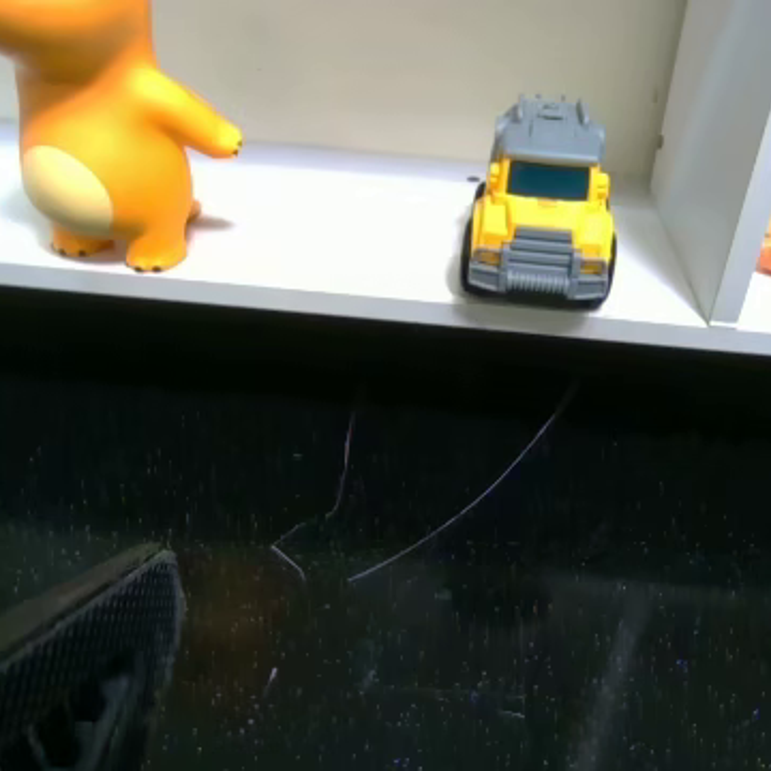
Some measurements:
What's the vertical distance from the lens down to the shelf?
Approximately 145 mm
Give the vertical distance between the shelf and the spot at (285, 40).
Approximately 60 mm
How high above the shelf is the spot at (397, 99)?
Approximately 31 mm
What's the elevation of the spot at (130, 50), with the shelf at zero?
Approximately 84 mm
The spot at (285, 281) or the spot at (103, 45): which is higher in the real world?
The spot at (103, 45)
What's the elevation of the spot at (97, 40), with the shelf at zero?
Approximately 90 mm
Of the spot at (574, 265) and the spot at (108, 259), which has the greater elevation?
The spot at (574, 265)
